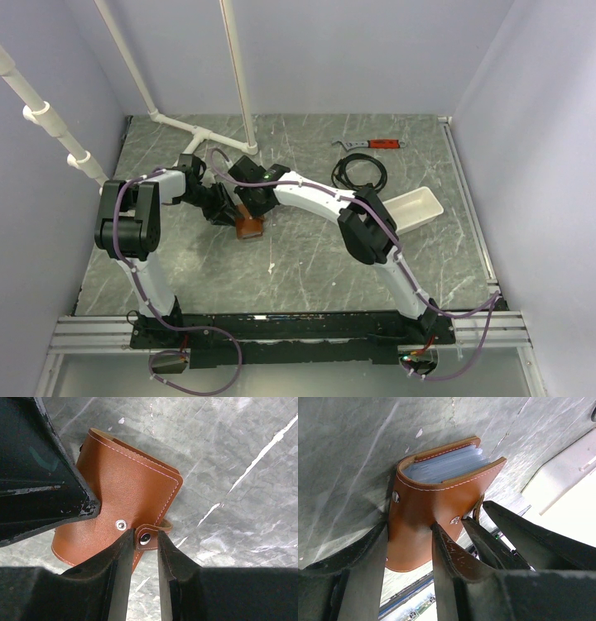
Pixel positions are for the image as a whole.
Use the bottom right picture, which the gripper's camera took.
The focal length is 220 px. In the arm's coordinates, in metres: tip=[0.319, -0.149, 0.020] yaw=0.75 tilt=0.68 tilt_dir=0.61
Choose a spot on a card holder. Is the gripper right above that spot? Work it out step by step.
Card holder: at (427, 498)
Going straight down, the gripper lands at: (410, 527)
Offset right in the image ~ 0.006 m
Offset up in the image ~ 0.041 m
Image right, in the arm's axes = (cos(yaw), sin(yaw)) = (cos(0.75), sin(0.75)) = (0.732, 0.682)
Image up, in the arm's axes = (-sin(yaw), cos(yaw)) = (-0.682, 0.732)
Move = offset right * image right + offset up * image up = 0.006 * (0.732, 0.682) + 0.041 * (-0.682, 0.732) = (-0.024, 0.034) m
New position = tip + move = (0.319, -0.149) + (-0.024, 0.034) = (0.295, -0.115) m
Length of the move = sqrt((-0.024)**2 + 0.034**2) = 0.042 m
Lined up (within 0.02 m)? 0.042 >= 0.02, so no
